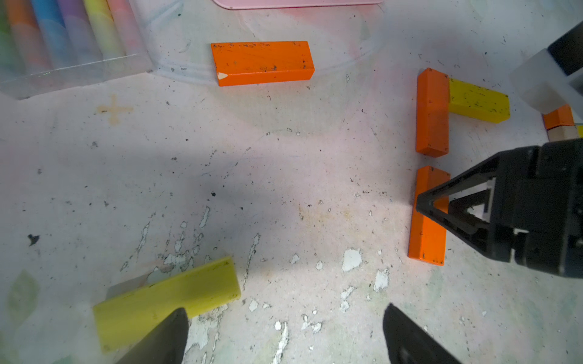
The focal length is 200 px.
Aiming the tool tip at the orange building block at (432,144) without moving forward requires 15 cm right and 4 cm up.
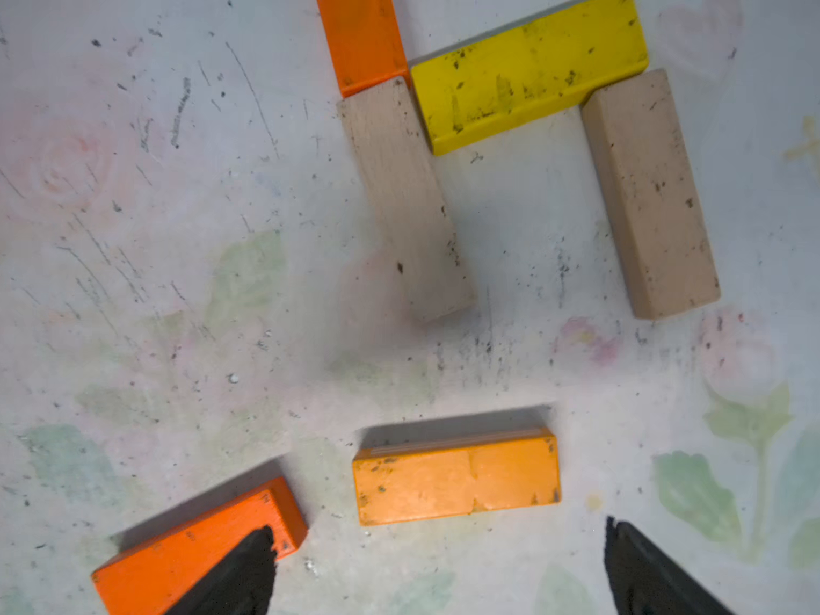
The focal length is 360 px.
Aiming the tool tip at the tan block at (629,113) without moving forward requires 8 cm right and 10 cm up.
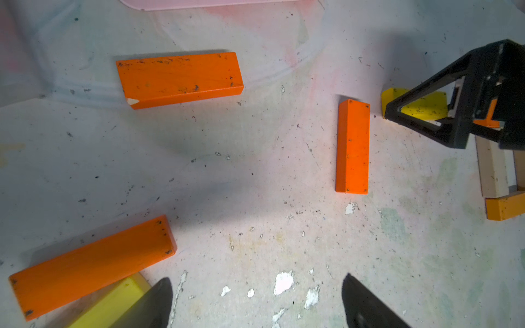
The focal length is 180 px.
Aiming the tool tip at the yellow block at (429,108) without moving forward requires 19 cm right and 6 cm up.
